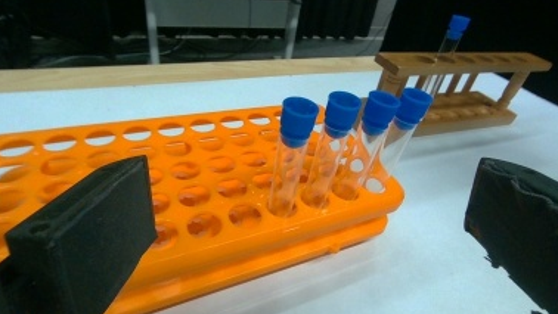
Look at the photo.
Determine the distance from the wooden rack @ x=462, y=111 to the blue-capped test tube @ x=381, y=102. 29.9cm
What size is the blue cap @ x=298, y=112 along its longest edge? 2.2cm
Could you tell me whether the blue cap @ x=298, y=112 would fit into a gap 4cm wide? yep
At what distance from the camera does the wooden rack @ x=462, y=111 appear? 40.3cm
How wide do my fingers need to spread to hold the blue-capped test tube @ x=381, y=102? 1.4cm
